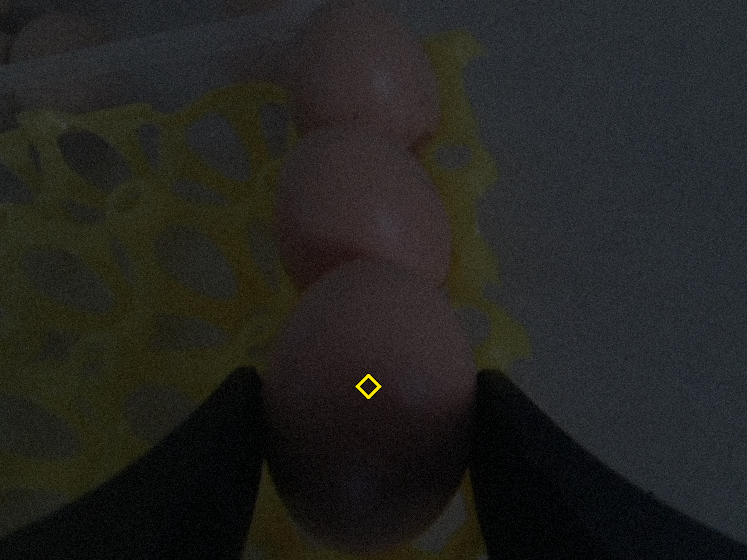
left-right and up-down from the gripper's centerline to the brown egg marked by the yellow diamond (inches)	left: 0.0, up: 0.8
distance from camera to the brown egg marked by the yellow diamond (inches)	3.6
